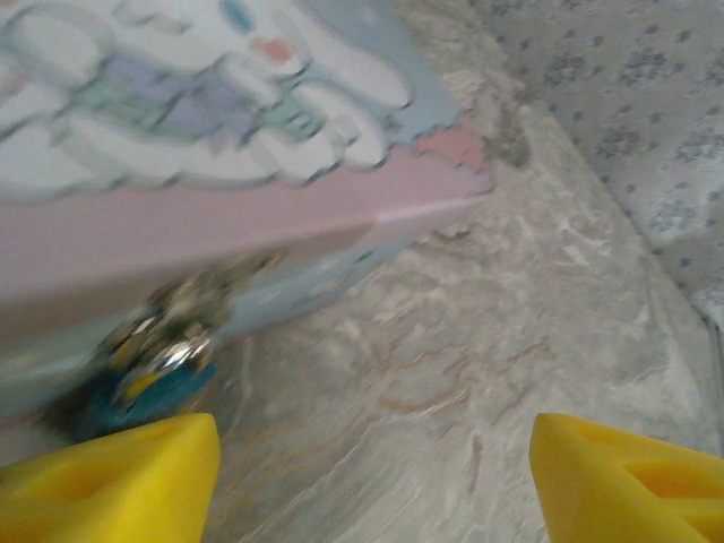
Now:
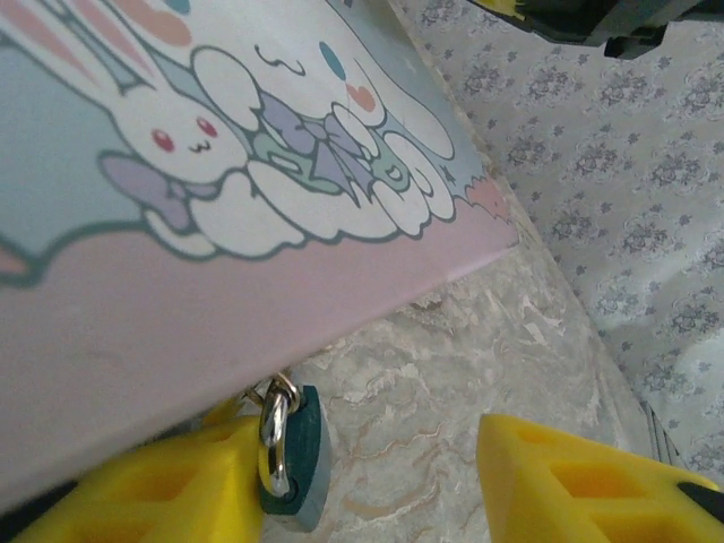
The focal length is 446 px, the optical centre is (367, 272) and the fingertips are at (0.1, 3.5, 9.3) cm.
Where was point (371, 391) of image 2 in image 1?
[401, 312]
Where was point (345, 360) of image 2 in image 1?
[374, 287]
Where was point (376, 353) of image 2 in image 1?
[403, 280]
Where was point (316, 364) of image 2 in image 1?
[348, 291]
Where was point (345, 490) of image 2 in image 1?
[380, 391]
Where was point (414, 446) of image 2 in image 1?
[444, 357]
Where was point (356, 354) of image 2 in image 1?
[385, 282]
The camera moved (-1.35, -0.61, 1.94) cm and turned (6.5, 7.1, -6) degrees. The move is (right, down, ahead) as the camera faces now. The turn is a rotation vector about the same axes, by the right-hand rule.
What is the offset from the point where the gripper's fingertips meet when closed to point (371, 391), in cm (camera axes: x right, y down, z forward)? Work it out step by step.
In image 1: (401, 312)
Lens distortion: small
With the camera's turn undone = (401, 312) rotated by (-6.5, -7.1, 6) degrees = (339, 364)
Parallax in x = 339 - 371 = -32 px
Pixels from centre = 339 - 367 = -28 px
Depth = (focal length × move right - pixels from centre × move ahead) / parallax = (446 × (-1.35) - (-28) × 1.94) / (-32) = (-602.1 - (-54.32)) / (-32) = -547.78 / (-32) = 17.1 cm
Right of the camera = (x - centre x) × depth / focal length = (371 - 367) × 17.1 / 446 = 0.2 cm
Down from the camera = (y - centre y) × depth / focal length = (391 - 272) × 17.1 / 446 = 4.6 cm
Offset = (right, down, depth) - fingertips = (0.2, 4.6, 17.1) - (0.1, 3.5, 9.3) = (0.1, 1.1, 7.8) cm
Between the fingers? no
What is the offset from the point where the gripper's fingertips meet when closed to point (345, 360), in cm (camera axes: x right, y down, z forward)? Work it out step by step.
In image 1: (374, 287)
Lens distortion: small
With the camera's turn undone = (374, 287) rotated by (-6.5, -7.1, 6) degrees = (314, 336)
Parallax in x = 314 - 345 = -31 px
Pixels from centre = 314 - 367 = -53 px
Depth = (focal length × move right - pixels from centre × move ahead) / parallax = (446 × (-1.35) - (-53) × 1.94) / (-31) = (-602.1 - (-102.82)) / (-31) = -499.28 / (-31) = 16.1 cm
Right of the camera = (x - centre x) × depth / focal length = (345 - 367) × 16.1 / 446 = -0.8 cm
Down from the camera = (y - centre y) × depth / focal length = (360 - 272) × 16.1 / 446 = 3.2 cm
Offset = (right, down, depth) - fingertips = (-0.8, 3.2, 16.1) - (0.1, 3.5, 9.3) = (-0.9, -0.3, 6.8) cm
Between the fingers? no
